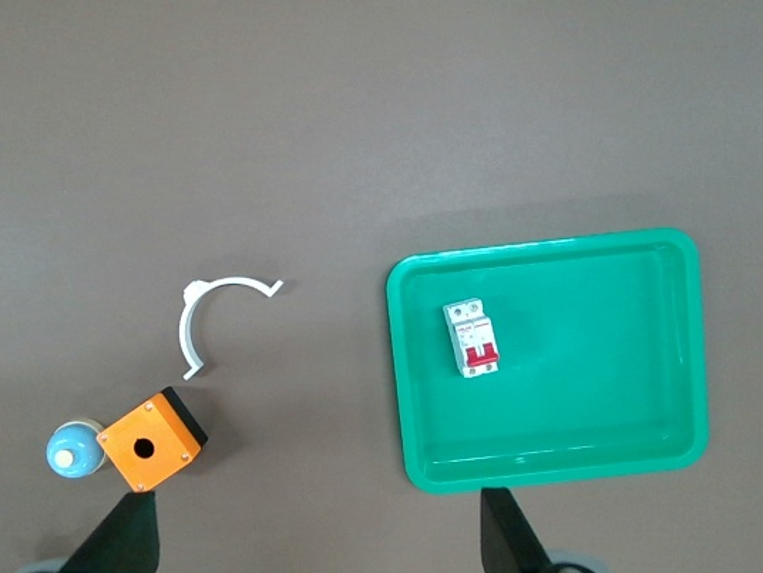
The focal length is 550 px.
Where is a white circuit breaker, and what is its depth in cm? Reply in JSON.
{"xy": [470, 325], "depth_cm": 55.0}
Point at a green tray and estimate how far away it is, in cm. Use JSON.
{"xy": [597, 392], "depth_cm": 61.4}
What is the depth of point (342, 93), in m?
0.592
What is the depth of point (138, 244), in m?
0.609
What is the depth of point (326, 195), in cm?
60.1
